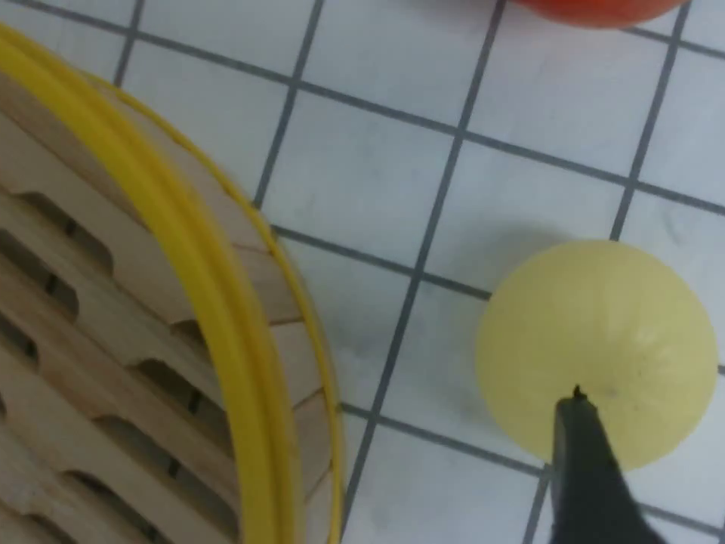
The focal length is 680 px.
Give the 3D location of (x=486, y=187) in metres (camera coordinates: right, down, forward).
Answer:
(0.034, -0.023, 0.185)

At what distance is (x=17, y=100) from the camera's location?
173 millimetres

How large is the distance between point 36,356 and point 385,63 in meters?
0.12

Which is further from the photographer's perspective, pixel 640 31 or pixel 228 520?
pixel 640 31

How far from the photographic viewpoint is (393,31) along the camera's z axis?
19.3 cm

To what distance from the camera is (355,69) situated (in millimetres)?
194

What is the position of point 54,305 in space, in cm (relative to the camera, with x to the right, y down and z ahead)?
(-7.4, 0.8, 17.2)

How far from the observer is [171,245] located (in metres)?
0.13

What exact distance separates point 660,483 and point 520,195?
8.4 centimetres

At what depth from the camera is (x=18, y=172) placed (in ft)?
0.57

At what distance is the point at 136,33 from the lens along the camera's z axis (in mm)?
202

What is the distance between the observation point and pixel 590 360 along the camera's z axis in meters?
0.14

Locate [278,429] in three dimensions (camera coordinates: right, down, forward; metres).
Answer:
(-0.015, 0.029, 0.127)

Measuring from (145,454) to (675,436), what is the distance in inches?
4.81

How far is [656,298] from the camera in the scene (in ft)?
0.48

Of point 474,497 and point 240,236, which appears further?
point 474,497

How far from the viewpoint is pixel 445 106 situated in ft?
0.62

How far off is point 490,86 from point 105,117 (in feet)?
0.33

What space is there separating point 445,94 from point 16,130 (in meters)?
0.11

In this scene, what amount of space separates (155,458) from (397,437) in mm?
60
